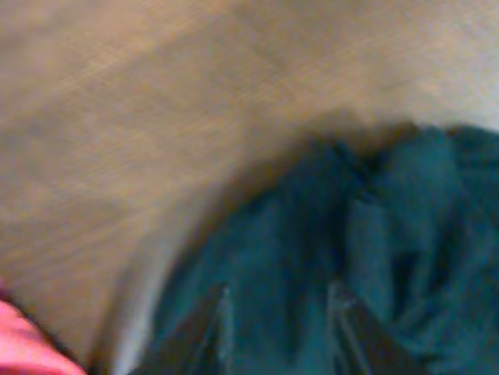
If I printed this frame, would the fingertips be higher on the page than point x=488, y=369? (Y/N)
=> Y.
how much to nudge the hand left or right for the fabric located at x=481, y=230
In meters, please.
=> 0.113 right
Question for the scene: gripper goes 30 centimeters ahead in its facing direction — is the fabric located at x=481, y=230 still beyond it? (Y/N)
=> N.
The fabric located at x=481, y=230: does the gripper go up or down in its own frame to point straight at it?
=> down
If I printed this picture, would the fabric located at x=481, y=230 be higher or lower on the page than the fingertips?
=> Higher.
